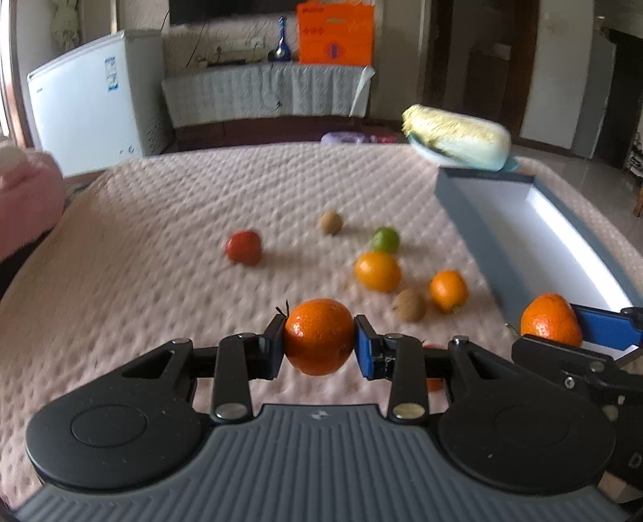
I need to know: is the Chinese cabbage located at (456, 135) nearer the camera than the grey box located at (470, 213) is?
No.
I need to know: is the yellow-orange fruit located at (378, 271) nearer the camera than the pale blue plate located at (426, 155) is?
Yes.
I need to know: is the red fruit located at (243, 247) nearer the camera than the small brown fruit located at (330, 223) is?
Yes.
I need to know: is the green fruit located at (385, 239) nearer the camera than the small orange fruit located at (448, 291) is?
No.
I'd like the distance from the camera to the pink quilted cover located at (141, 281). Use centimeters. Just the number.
25
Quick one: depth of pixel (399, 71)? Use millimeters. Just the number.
1777
